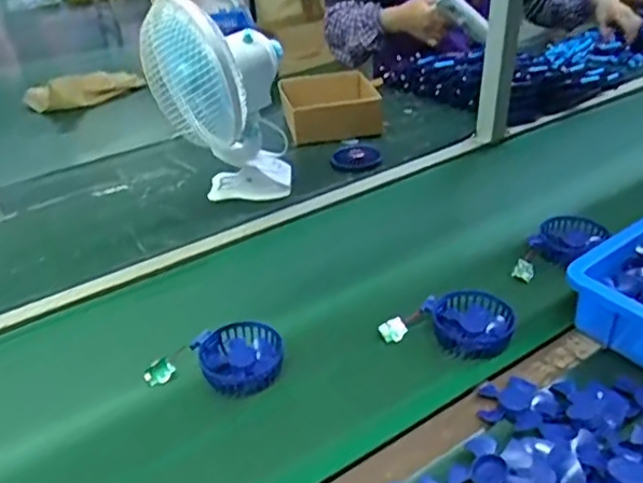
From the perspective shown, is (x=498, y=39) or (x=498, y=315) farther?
(x=498, y=39)

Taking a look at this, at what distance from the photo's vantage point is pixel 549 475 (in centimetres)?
52.4

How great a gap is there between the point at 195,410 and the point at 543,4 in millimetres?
1910

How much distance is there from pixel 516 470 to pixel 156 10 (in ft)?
2.536

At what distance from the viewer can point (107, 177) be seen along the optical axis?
111.8 centimetres

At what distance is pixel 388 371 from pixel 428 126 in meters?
0.739

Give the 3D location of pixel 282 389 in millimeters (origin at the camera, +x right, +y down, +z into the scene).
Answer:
(-46, 174, 731)

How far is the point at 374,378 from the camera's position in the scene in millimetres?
716

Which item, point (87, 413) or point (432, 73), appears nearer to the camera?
point (87, 413)

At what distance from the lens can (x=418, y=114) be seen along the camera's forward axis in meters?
1.372

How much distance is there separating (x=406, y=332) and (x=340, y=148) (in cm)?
52.8

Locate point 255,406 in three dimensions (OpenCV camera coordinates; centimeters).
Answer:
(-7.8, 19.3, 73.0)

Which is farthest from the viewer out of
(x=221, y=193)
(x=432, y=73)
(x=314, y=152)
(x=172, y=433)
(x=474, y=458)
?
(x=432, y=73)

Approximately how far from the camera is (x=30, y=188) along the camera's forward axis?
43.66 inches

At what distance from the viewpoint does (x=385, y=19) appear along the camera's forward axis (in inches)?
65.38

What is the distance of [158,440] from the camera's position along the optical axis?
27.84 inches

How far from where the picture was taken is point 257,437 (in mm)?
724

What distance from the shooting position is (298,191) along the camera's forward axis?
1059mm

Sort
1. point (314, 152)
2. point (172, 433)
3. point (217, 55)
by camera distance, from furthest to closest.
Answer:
point (314, 152) > point (217, 55) > point (172, 433)

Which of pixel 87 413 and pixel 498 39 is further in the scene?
pixel 498 39

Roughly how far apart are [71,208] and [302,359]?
52.5 cm

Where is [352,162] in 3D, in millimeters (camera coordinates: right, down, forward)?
(55, -142, 1121)

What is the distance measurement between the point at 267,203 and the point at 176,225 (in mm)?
152
